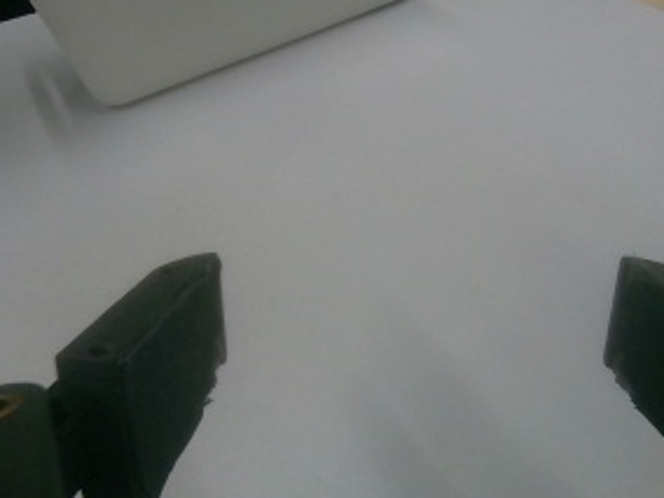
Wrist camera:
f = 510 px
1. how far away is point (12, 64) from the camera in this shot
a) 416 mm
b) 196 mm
a
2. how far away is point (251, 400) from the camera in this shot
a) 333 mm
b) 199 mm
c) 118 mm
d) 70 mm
b
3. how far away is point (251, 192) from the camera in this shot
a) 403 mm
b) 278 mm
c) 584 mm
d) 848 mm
b
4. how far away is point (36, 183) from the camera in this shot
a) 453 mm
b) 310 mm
b
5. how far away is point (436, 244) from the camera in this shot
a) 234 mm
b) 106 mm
a
